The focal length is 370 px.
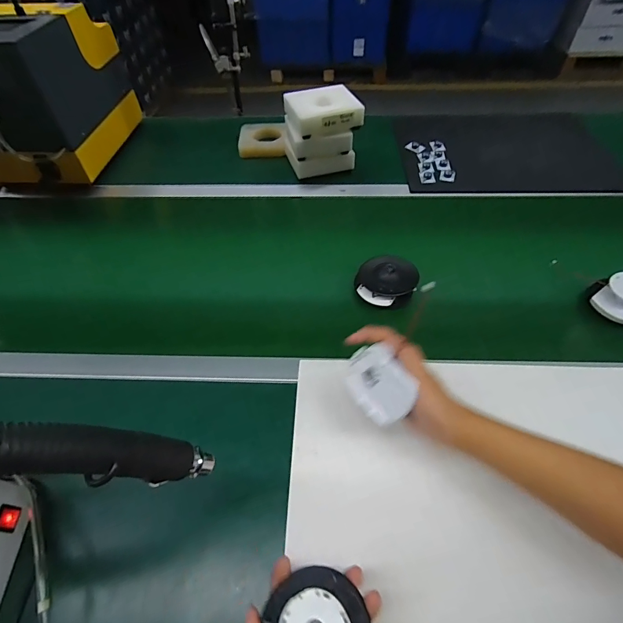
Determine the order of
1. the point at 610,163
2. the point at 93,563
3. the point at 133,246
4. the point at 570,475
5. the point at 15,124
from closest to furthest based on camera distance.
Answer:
the point at 570,475
the point at 93,563
the point at 15,124
the point at 610,163
the point at 133,246

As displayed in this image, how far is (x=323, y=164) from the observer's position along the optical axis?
0.821m

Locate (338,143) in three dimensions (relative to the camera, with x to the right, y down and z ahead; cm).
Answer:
(5.8, -35.8, 79.2)

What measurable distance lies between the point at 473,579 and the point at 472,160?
2.731 ft

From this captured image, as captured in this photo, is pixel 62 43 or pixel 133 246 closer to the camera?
pixel 62 43

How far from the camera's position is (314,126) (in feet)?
2.468

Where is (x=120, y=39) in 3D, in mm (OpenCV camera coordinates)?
(-1039, -1476, 2013)

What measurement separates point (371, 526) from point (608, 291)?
0.492 meters

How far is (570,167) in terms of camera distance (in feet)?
2.747

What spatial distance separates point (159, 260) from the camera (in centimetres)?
116.9

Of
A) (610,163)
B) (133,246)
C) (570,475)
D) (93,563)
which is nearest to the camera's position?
(570,475)

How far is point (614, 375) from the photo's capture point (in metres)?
0.496

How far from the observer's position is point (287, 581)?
1.129 feet

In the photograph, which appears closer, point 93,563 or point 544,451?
point 544,451

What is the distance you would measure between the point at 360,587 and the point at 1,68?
95.7 cm

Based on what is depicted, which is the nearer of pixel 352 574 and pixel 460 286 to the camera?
pixel 352 574

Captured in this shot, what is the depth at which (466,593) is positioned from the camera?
42.6 cm

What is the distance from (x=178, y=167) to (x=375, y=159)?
0.490 meters

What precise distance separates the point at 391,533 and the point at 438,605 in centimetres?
8.5

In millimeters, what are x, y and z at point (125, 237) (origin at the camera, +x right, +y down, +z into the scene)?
(-544, -216, 1088)

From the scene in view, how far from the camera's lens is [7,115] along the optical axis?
0.695 metres

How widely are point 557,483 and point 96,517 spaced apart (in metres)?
0.499

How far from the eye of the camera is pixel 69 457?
0.220m
